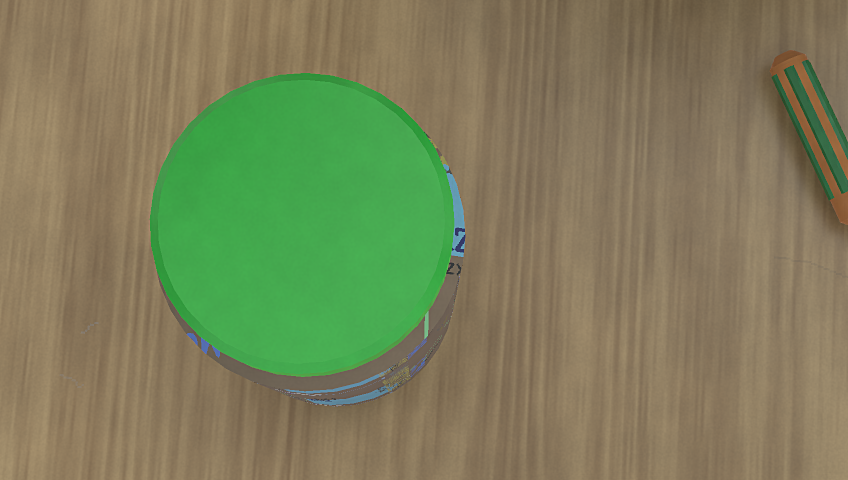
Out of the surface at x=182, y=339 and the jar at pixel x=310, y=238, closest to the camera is the jar at pixel x=310, y=238.
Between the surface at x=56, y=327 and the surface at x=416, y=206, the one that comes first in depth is the surface at x=416, y=206.
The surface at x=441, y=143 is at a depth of 43 cm.
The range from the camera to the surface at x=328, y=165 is 30 cm.
